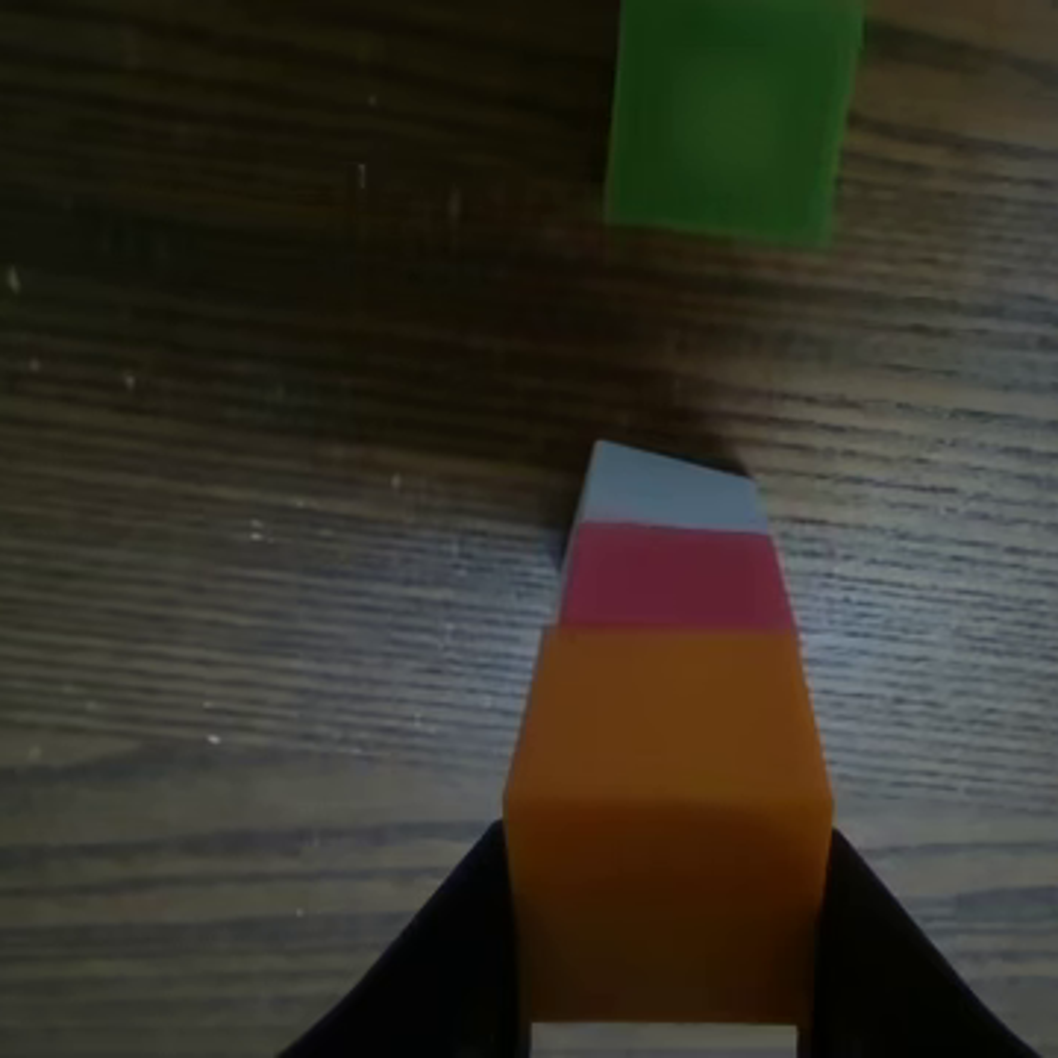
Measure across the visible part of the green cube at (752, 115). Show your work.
Real size ≈ 2.5 cm
Edge pixels: (614, 104), (845, 124)
Apparent size = √((845 - 614)² + (124 - 104)²) = 232 px
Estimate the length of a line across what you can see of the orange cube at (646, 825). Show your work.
Real size ≈ 2.6 cm
Edge pixels: (506, 825), (830, 825)
Apparent size = 830 - 506 = 324 px
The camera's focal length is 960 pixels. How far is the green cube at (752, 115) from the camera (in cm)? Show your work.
Distance = focal length · real size / apparent size = 960 · 2.5 / 232 = 10.3 cm
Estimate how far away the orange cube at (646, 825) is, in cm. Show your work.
Distance = focal length · real size / apparent size = 960 · 2.6 / 324 = 7.7 cm
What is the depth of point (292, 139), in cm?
12.9
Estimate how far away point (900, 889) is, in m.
0.18
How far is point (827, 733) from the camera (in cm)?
16.7
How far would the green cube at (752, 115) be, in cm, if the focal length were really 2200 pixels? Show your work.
Distance = focal length · real size / apparent size = 2200 · 2.5 / 232 = 23.7 cm
